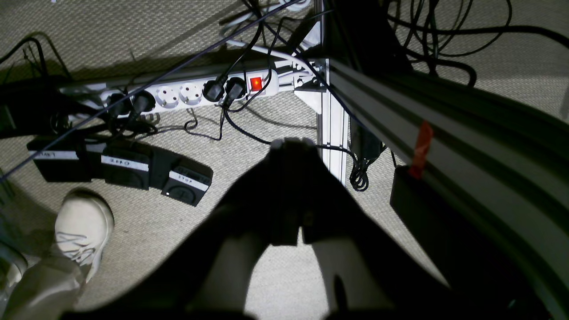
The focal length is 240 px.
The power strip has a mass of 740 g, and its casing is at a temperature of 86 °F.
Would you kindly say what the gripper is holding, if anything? The gripper doesn't appear to be holding anything.
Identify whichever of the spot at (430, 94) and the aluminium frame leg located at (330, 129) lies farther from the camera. aluminium frame leg located at (330, 129)
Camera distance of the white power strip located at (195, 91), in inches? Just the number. 17.8
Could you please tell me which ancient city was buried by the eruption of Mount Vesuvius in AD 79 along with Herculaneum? Pompeii
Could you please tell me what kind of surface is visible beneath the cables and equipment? It looks like a light greyish-beige, carpet-like floor.
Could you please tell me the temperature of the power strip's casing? 86 °F
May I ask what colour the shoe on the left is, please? The shoe is off-white or cream.
